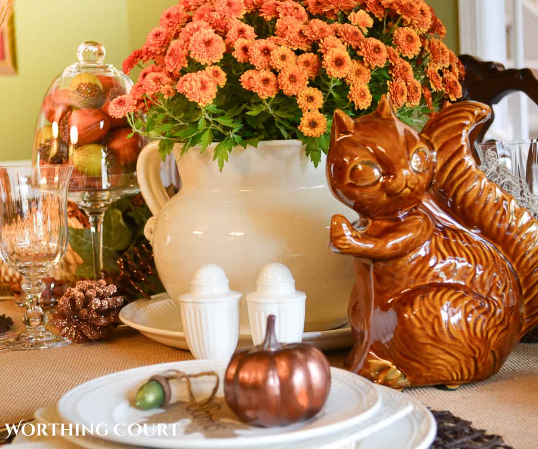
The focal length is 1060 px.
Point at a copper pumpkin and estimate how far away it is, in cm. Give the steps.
Pixel: (277, 382)
Endpoints: (224, 389), (330, 374)
Size in the image = sqrt((330 - 224)^2 + (389 - 374)^2) = 107 px
Physical size ≈ 6.6 cm
Distance from the camera = focal length * physical size / size in the image = 1060 * 6.6 / 107 = 65.4 cm
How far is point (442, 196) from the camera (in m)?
0.822
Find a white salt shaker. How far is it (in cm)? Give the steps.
Pixel: (210, 314)
Endpoints: (207, 265), (213, 358)
Size in the image = sqrt((213 - 207)^2 + (358 - 265)^2) = 93 px
Physical size ≈ 7.3 cm
Distance from the camera = focal length * physical size / size in the image = 1060 * 7.3 / 93 = 83.2 cm
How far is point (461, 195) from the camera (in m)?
0.815
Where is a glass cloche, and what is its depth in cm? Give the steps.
Pixel: (88, 136)
Endpoints: (79, 46), (100, 275)
Size in the image = sqrt((100 - 79)^2 + (275 - 46)^2) = 230 px
Physical size ≈ 24.9 cm
Distance from the camera = focal length * physical size / size in the image = 1060 * 24.9 / 230 = 114.8 cm
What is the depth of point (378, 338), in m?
0.805
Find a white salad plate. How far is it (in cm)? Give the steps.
Pixel: (172, 333)
Endpoints: (119, 315), (352, 343)
Size in the image = sqrt((352 - 119)^2 + (343 - 315)^2) = 235 px
Physical size ≈ 21.7 cm
Distance from the camera = focal length * physical size / size in the image = 1060 * 21.7 / 235 = 97.9 cm
